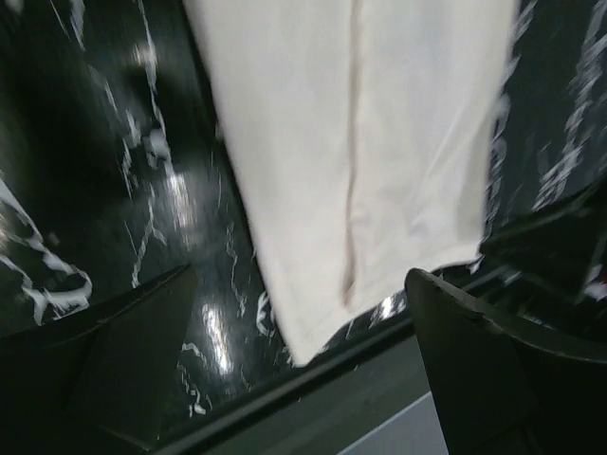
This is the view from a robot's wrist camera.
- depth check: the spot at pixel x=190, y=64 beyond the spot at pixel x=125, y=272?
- No.
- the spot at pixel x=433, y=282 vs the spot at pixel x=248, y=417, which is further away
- The spot at pixel x=248, y=417 is the farther one.
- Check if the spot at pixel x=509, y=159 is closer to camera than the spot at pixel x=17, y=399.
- No.
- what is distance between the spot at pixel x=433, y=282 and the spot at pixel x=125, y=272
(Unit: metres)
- About 0.152 m.
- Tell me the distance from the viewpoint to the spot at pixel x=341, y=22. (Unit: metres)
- Roughly 0.193 m.
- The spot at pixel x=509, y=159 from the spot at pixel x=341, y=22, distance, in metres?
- Roughly 0.224 m.
